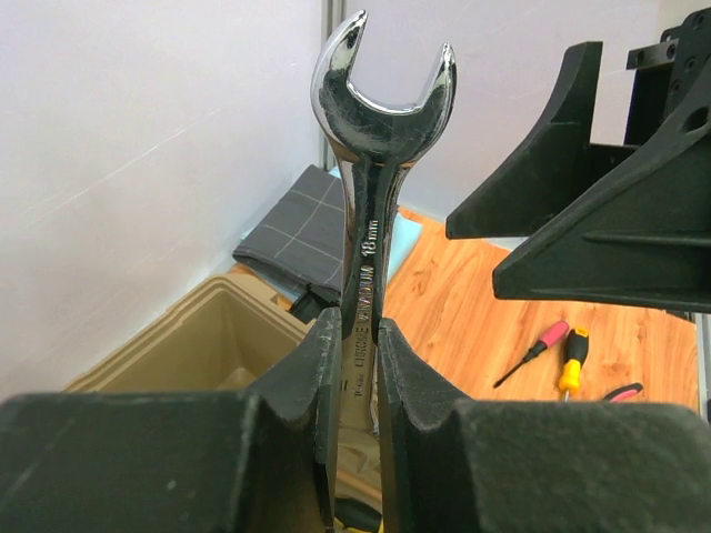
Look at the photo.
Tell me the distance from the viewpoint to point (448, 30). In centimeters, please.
Close to 66.1cm.
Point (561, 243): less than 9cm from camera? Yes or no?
no
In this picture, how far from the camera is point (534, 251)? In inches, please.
Close to 5.8in.
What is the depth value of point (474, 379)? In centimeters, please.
The camera is 59.9cm from point (474, 379).
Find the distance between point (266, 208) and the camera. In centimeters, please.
That's 78.0cm.
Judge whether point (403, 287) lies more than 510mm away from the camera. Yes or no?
yes
